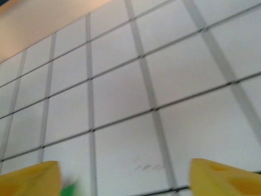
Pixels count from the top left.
camera depth of pixel (154, 2) ... 36.8 centimeters
pixel (44, 72) z distance from camera ... 41.6 centimeters
depth to pixel (50, 123) ... 33.5 centimeters
lens-to-pixel (26, 137) distance ... 34.5 centimeters
range pixel (50, 123) to pixel (154, 2) ... 29.2 centimeters
